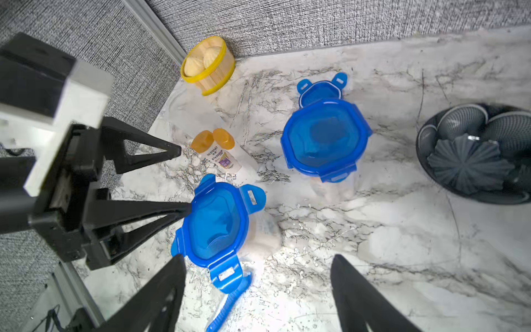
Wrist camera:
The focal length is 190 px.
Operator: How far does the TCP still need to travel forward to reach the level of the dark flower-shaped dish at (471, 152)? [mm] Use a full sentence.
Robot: Along the tool axis, the dark flower-shaped dish at (471, 152) sits beyond the tool tip by 158 millimeters.
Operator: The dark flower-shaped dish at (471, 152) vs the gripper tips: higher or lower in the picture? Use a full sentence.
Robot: In the picture, the dark flower-shaped dish at (471, 152) appears higher than the gripper tips.
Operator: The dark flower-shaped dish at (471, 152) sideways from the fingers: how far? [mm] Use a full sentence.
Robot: The arm's lateral step to align the jaws with the dark flower-shaped dish at (471, 152) is 273 millimeters right.
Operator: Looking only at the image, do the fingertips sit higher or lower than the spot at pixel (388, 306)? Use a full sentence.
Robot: In the image, the fingertips appear higher than the spot at pixel (388, 306).
